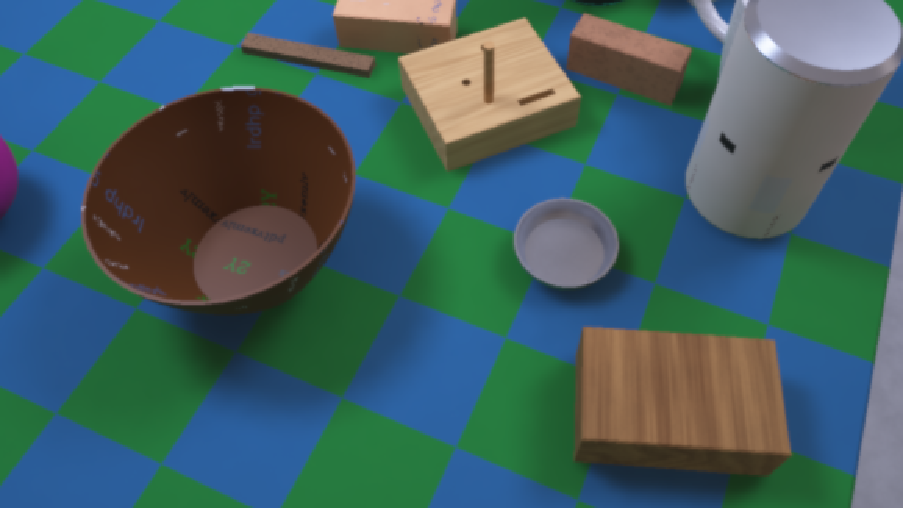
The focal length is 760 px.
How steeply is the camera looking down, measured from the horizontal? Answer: 59°
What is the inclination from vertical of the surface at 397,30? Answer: 0°
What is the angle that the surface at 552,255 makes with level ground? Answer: 0°
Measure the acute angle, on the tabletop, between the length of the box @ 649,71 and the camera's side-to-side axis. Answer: 28°
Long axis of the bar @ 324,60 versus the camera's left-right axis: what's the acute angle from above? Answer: 16°
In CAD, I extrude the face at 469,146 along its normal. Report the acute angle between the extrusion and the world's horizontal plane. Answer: 0°
